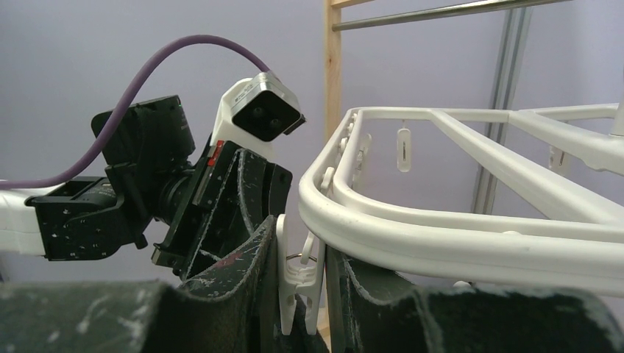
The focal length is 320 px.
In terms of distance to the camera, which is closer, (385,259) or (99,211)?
(385,259)

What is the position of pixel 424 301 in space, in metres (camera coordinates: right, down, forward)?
(0.012, 0.013, 0.035)

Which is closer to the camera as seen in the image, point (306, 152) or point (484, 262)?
point (484, 262)

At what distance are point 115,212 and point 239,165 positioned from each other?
110 mm

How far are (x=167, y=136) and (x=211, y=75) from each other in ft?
1.10

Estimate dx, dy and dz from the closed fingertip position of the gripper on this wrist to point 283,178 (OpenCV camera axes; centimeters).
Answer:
(-1.8, -2.1, 9.9)

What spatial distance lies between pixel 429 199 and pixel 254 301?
2.329 feet

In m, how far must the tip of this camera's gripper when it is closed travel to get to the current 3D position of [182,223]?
0.11

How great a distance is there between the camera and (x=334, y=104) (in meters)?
0.48

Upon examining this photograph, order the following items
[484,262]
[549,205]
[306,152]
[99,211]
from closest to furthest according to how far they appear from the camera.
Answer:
[484,262] < [549,205] < [99,211] < [306,152]

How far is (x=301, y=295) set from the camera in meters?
0.13

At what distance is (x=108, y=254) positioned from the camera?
0.26 m

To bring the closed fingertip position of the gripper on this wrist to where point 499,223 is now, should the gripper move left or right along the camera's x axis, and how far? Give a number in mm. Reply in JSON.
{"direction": "right", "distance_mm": 55}

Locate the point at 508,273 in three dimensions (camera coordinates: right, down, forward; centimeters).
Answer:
(4.9, 2.3, 7.8)

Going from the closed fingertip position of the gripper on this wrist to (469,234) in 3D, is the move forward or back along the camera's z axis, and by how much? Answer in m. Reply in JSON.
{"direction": "back", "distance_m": 0.070}

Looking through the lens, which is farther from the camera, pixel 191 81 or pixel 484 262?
pixel 191 81

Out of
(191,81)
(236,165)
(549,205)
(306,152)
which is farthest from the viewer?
(306,152)

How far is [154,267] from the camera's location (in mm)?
667

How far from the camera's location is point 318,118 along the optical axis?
2.025 feet

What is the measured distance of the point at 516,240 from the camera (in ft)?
0.25

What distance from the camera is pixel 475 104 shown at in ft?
2.18

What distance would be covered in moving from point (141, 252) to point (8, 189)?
0.42 metres

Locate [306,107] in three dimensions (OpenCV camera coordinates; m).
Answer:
(-0.011, -0.136, 0.606)

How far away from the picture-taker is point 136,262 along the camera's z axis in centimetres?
65.8

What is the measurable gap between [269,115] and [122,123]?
0.11 metres

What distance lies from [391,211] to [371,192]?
0.62m

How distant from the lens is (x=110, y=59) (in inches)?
20.60
